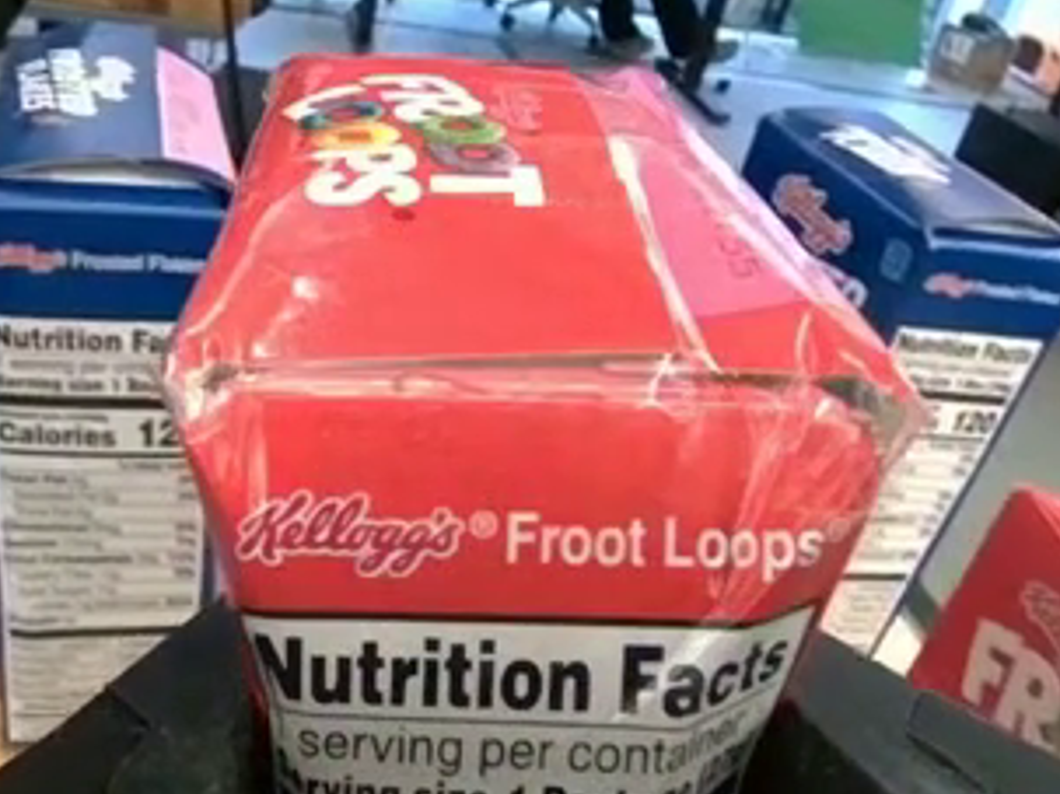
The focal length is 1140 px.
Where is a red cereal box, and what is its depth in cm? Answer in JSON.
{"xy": [547, 407], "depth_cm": 6.5}
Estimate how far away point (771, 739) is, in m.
0.076
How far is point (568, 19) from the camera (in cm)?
475.7
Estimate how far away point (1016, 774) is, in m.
0.064
